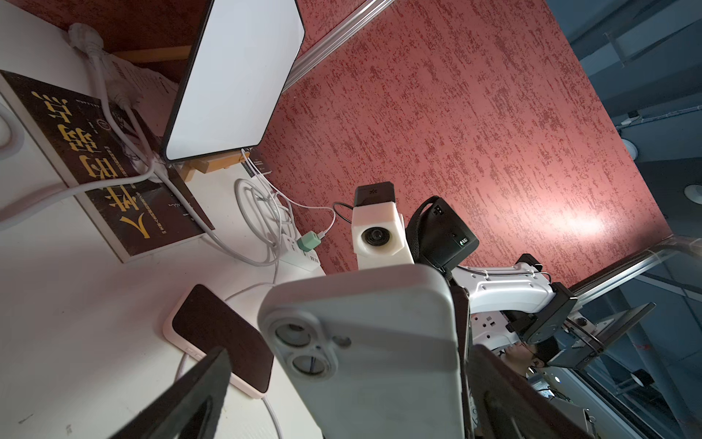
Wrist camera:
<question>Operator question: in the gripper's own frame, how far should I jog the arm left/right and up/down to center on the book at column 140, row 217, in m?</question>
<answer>left: 0.242 m; down: 0.040 m</answer>
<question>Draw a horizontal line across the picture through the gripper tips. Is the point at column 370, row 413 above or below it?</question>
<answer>below</answer>
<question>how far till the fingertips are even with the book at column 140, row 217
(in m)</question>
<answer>0.194 m</answer>
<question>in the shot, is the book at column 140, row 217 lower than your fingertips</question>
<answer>no</answer>
